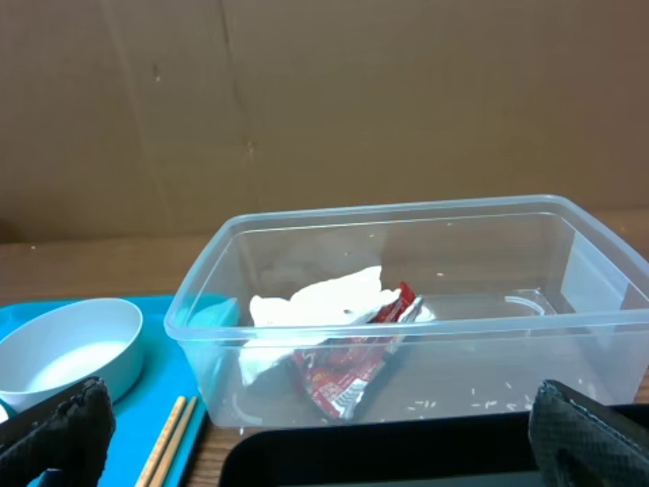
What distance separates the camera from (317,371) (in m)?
0.289

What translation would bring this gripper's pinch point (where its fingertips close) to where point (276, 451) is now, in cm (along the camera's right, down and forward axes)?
(-2.8, 9.0, 16.8)

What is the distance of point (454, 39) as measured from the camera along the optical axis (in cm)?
51.3

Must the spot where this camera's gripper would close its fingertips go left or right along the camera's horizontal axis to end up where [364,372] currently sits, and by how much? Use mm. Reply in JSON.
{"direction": "right", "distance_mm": 27}

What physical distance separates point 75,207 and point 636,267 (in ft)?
2.299

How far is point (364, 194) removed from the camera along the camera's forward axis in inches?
24.18

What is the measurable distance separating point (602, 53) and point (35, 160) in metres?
0.761

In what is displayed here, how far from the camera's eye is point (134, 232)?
2.214 feet

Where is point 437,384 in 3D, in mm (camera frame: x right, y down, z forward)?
(75, 94, 292)

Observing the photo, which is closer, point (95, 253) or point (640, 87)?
point (640, 87)

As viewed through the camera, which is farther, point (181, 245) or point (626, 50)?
point (181, 245)

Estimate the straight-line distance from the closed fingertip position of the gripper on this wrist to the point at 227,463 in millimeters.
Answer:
184

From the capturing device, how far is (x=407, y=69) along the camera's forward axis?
53.3cm

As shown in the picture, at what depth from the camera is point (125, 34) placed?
0.538m

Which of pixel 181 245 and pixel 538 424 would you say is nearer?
pixel 538 424

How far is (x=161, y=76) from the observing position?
56.0 centimetres

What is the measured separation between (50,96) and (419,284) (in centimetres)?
54.3

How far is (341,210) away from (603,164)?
38.5cm

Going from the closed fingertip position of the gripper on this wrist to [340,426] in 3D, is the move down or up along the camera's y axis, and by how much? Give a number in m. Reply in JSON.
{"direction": "down", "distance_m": 0.072}

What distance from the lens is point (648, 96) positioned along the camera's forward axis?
0.526m

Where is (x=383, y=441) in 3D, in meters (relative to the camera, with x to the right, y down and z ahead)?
(0.034, 0.116, 0.257)

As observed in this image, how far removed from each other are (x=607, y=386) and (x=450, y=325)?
0.122 meters

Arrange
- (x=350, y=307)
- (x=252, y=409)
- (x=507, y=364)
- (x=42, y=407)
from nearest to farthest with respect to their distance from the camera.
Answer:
1. (x=42, y=407)
2. (x=507, y=364)
3. (x=252, y=409)
4. (x=350, y=307)

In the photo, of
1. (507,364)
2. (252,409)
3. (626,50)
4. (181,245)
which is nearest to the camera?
(507,364)

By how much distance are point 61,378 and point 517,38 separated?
1.945ft

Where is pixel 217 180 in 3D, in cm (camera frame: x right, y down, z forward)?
(-15.3, -9.0, 62.3)

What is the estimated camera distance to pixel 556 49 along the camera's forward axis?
0.509m
